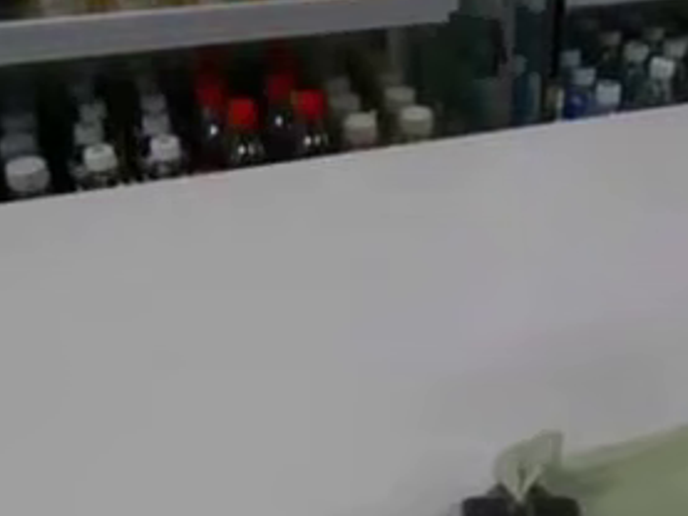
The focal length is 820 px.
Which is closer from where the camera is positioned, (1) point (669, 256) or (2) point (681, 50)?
(1) point (669, 256)

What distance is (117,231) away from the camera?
351 millimetres

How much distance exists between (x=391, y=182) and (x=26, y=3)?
23.41 inches

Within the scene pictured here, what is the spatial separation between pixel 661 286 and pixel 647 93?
848 mm

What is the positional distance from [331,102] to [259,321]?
2.488ft

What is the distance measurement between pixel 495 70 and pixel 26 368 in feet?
2.37

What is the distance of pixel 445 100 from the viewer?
101.7 centimetres

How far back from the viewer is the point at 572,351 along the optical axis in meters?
0.27

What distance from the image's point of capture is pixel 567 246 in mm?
329

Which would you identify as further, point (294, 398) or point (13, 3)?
point (13, 3)

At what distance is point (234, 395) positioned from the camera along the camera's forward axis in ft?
0.87

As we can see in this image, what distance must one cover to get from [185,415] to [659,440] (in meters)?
0.14

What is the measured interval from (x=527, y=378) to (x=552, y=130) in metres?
0.20

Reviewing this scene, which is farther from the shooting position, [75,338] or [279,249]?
[279,249]

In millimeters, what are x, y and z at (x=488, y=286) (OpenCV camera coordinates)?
(55, 11, 308)

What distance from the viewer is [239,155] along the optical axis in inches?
36.92

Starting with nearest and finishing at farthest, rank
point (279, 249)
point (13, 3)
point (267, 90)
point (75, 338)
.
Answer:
point (75, 338), point (279, 249), point (13, 3), point (267, 90)

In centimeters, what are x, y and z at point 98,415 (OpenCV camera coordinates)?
(-7.4, 4.8, 26.0)

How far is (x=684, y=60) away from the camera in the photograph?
43.77 inches

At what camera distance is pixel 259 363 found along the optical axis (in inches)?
10.90

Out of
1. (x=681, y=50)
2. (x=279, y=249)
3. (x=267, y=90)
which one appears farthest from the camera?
(x=681, y=50)

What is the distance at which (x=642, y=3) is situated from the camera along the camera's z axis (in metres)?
1.24

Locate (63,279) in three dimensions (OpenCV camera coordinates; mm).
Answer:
(-102, 9, 323)
